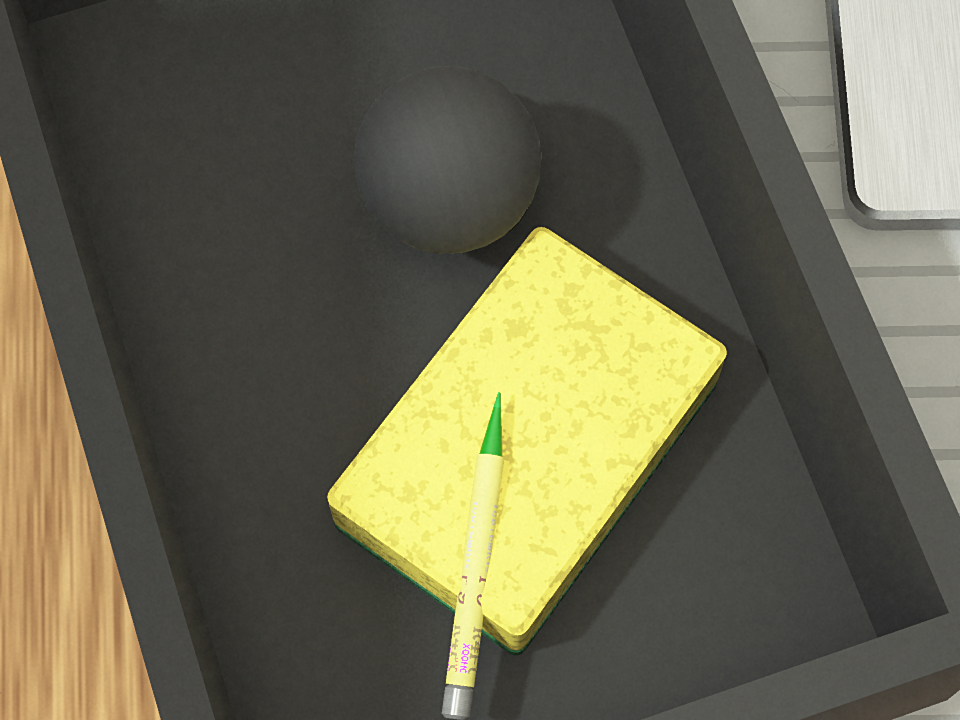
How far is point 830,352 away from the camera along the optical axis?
1.649 feet

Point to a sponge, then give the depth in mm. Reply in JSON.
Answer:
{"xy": [563, 434], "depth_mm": 534}

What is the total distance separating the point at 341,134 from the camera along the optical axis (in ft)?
1.96

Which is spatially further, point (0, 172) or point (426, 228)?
point (0, 172)

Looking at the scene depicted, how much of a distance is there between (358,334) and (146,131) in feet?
0.31

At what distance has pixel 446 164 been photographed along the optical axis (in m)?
0.52

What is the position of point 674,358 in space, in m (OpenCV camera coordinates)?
(0.054, 0.000, 0.542)

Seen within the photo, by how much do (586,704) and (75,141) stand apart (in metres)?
0.23

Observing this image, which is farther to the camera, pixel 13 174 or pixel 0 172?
pixel 0 172

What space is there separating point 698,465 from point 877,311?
0.07m

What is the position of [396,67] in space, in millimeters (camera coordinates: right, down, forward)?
(-26, -91, 607)

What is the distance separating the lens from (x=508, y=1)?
0.61 m

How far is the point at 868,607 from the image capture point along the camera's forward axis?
1.785ft

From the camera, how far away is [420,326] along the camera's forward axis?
57.7 centimetres

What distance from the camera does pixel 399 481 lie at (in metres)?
0.53

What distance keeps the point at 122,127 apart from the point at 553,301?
0.494ft

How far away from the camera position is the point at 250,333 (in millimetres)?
576

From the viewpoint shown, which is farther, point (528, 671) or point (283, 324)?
point (283, 324)
